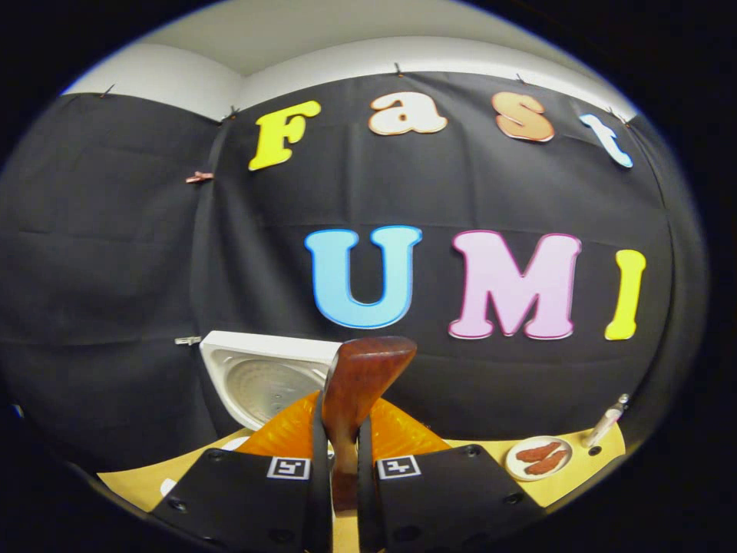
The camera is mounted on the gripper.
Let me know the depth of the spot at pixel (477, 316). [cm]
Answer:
Its depth is about 58 cm.
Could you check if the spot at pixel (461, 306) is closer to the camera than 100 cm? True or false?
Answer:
True
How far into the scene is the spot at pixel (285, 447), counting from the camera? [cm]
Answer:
It's about 7 cm away.
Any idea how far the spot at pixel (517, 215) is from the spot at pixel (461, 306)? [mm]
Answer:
Just about 316 mm.
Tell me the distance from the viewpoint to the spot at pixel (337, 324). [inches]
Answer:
Approximately 27 in.
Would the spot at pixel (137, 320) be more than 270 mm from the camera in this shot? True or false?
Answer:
True
